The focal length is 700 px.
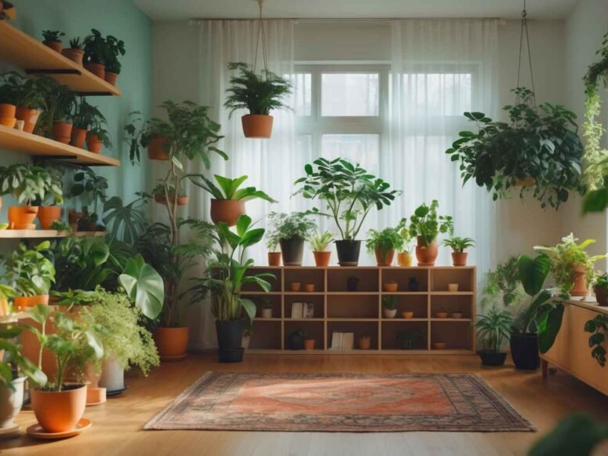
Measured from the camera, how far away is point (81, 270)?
185 inches

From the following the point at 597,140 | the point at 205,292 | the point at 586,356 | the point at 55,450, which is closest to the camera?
the point at 55,450

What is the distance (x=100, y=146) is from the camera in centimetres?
494

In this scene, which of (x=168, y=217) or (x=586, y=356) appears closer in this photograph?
(x=586, y=356)

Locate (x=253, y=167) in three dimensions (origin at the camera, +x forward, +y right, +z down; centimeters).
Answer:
(648, -47, -56)

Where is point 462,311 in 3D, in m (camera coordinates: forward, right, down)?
(6.36, 1.45, 0.76)

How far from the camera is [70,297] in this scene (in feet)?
13.6

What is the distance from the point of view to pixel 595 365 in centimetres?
414

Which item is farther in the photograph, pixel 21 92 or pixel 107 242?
pixel 107 242

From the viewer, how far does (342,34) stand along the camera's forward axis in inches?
255

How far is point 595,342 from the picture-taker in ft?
13.0

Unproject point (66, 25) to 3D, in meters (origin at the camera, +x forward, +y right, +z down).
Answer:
(4.80, -1.61, -1.37)

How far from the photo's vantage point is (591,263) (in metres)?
4.70

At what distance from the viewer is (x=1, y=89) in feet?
12.0

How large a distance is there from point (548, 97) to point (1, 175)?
4.77m

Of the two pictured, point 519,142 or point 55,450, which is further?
point 519,142

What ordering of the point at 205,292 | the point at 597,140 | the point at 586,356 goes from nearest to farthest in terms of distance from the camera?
the point at 586,356 < the point at 597,140 < the point at 205,292

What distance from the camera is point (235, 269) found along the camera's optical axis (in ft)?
19.3

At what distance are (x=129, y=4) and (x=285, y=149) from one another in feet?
5.97

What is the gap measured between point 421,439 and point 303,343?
9.02 ft

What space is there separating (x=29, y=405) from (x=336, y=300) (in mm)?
3006

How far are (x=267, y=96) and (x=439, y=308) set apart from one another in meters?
2.49

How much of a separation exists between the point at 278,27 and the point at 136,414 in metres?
3.82
